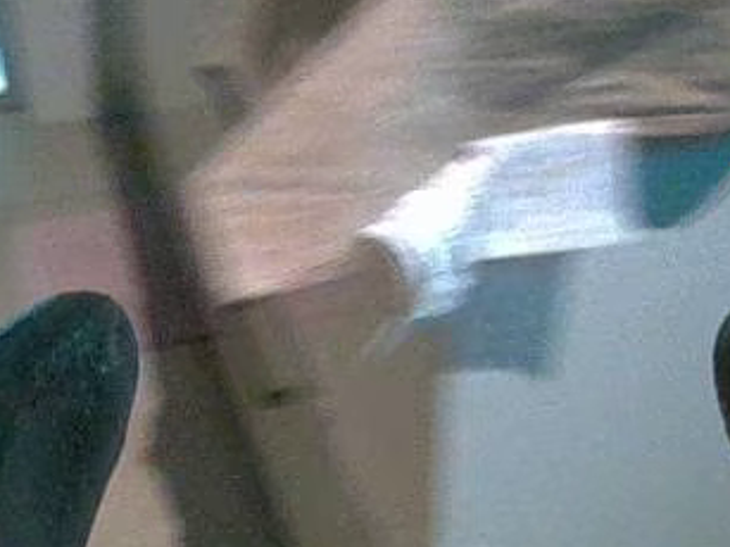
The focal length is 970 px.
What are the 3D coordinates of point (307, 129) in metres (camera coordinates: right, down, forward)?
(-0.021, -0.053, 0.363)

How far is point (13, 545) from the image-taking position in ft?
0.237

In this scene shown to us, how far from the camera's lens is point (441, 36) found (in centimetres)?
36.9

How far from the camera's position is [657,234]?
493 millimetres

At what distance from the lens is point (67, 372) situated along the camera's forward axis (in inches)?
3.33

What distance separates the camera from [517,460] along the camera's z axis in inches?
21.25

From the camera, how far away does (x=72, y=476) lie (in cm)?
8.5

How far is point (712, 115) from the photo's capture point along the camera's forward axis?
43.6cm

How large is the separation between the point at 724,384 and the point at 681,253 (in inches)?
16.57

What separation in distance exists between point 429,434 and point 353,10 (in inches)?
8.75

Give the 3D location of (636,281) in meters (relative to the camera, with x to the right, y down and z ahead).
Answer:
(0.139, 0.005, 0.504)

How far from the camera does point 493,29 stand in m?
0.384

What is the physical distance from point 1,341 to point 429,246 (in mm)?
279

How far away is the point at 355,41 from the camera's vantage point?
1.200 ft

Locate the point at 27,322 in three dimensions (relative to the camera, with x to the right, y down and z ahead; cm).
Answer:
(-3.1, 0.5, 9.1)
